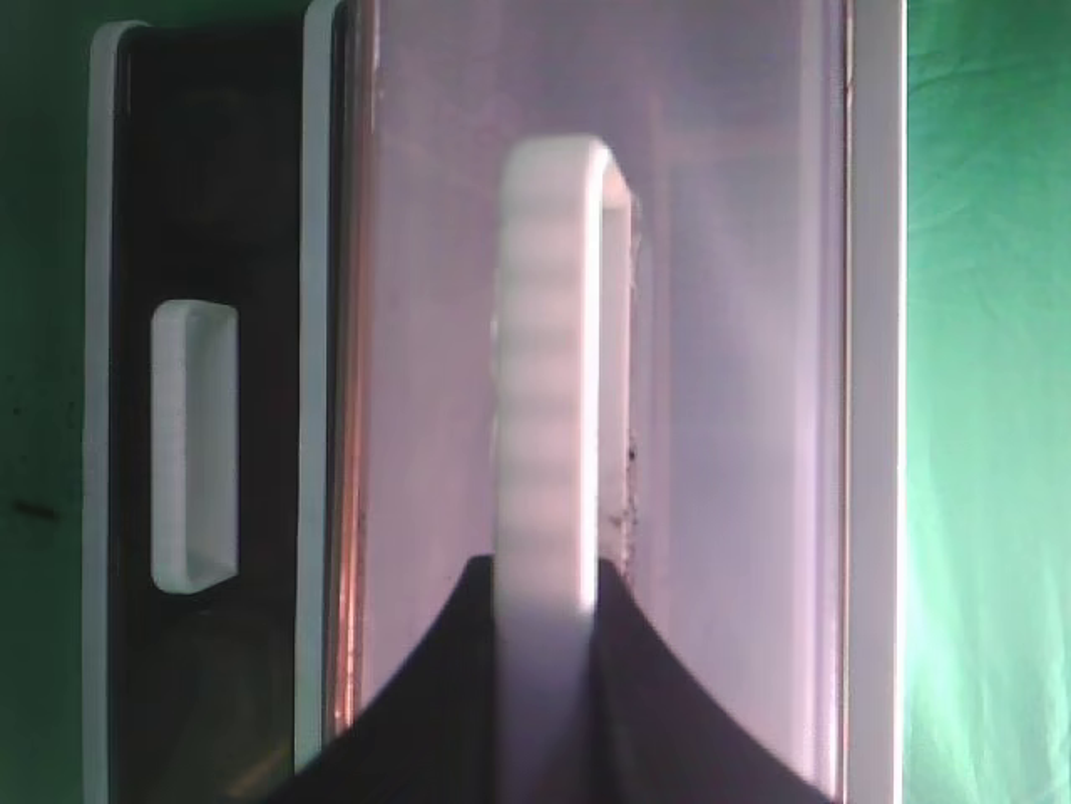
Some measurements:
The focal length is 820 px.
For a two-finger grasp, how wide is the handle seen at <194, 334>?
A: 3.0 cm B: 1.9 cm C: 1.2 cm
A: 3.0 cm
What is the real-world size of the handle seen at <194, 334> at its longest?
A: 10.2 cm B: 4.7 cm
A: 10.2 cm
